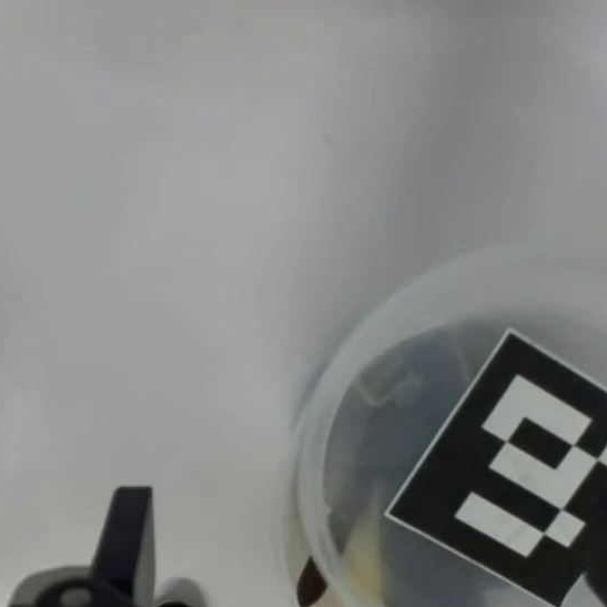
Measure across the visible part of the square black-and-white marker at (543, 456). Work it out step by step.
Real span ~ 5.9 cm
Edges: (474, 561), (593, 382)
Span in the image = sqrt((593 - 474)**2 + (561 - 382)**2) = 215 px
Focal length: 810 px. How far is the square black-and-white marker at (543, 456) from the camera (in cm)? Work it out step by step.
Depth = focal length * real span / span in the image = 810 * 5.9 / 215 = 22.2 cm
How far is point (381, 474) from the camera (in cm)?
21.9
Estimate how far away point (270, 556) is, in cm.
30.5
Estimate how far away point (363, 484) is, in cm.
22.0
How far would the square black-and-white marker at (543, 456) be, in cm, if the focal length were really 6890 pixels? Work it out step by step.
Depth = focal length * real span / span in the image = 6890 * 5.9 / 215 = 189.1 cm
